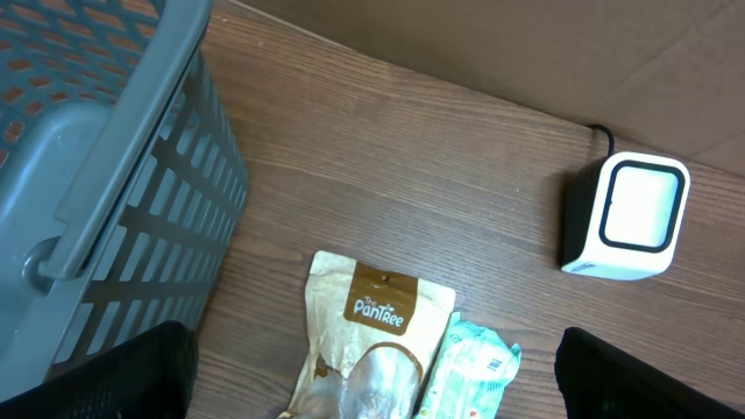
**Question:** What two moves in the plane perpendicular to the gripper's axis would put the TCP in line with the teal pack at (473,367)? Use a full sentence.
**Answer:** Aligning the claw with the teal pack at (473,367) in the gripper's frame takes 9.9 cm right and 23.1 cm down.

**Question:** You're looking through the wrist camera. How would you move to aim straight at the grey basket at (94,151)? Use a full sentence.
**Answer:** Before approaching the grey basket at (94,151), the arm must first move 11.0 cm left and 2.8 cm up.

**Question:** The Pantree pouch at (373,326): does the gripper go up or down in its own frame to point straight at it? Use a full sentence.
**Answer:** In gripper coordinates, the vertical direction toward the Pantree pouch at (373,326) is down.

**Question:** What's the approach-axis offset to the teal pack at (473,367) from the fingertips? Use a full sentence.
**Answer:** Only counting the approach direction, the teal pack at (473,367) is forward of the fingertip plane by 19.6 cm.

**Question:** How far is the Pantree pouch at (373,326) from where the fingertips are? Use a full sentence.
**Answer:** The distance separating the Pantree pouch at (373,326) from the fingertips is 27.8 cm.

